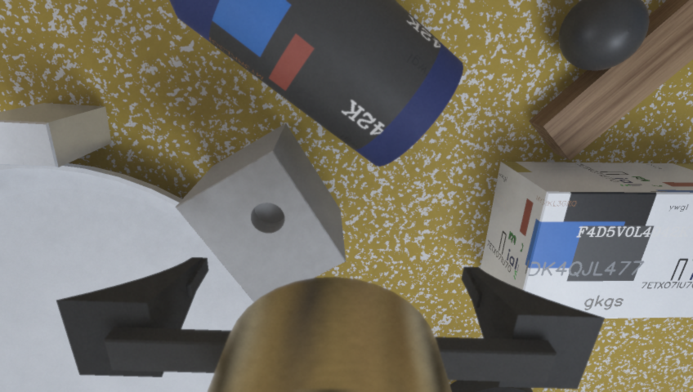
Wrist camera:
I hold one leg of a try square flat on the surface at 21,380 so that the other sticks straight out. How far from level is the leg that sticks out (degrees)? 90°
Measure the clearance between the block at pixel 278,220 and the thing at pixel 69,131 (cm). 6.0 cm
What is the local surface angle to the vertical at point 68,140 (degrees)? 0°
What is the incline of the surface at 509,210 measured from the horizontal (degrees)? 90°
